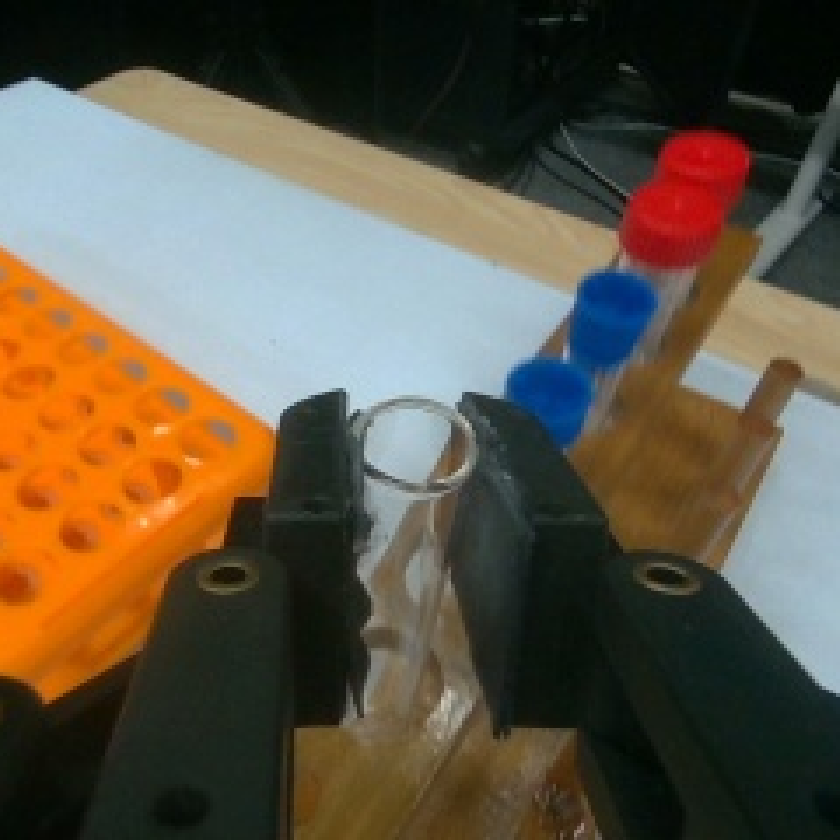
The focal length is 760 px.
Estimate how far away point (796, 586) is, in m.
0.248
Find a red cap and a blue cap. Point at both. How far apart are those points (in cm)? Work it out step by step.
Red cap: pixel (670, 218), depth ≈ 16.7 cm
Blue cap: pixel (614, 292), depth ≈ 15.9 cm
Offset across the image ≈ 2.4 cm
Depth offset = 16.7 − 15.9 = 0.8 cm
Distance = √(offset across the image² + depth offset²) = √(2.4² + 0.8²) = 2.5 cm
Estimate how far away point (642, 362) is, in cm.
19.9
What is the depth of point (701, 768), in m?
0.052
